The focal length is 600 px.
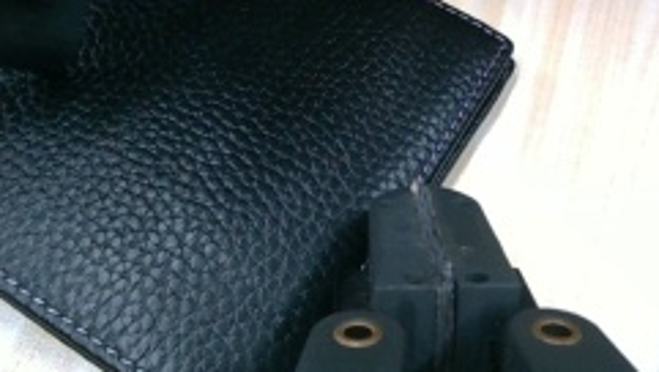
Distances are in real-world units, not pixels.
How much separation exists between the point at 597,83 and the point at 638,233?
0.130ft

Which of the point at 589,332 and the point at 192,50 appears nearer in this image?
the point at 589,332

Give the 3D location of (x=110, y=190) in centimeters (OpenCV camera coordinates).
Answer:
(-4.1, 0.1, 11.6)

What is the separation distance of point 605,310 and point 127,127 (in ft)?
0.334

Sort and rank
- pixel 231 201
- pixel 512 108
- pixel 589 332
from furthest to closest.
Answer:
pixel 512 108 > pixel 231 201 > pixel 589 332

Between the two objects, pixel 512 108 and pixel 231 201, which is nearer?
pixel 231 201

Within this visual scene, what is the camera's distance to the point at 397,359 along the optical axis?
62 mm

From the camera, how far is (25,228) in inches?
4.43

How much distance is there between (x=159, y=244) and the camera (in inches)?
4.33

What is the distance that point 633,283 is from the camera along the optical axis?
0.114m

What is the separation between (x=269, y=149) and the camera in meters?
0.120

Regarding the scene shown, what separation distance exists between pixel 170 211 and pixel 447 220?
0.175 ft

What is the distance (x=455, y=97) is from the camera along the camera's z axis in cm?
12.7

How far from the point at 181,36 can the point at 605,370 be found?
110mm

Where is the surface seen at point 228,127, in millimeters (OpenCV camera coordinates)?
(-20, -12, 123)

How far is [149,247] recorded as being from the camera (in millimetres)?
110

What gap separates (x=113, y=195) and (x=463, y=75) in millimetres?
77

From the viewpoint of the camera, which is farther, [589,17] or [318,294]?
[589,17]

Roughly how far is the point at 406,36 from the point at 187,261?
69 mm

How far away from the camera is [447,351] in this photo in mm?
74

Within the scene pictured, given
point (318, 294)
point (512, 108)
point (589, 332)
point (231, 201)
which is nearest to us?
point (589, 332)

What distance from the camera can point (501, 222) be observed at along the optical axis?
0.397ft

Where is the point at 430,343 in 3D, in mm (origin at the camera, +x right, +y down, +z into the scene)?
(13, 20, 74)
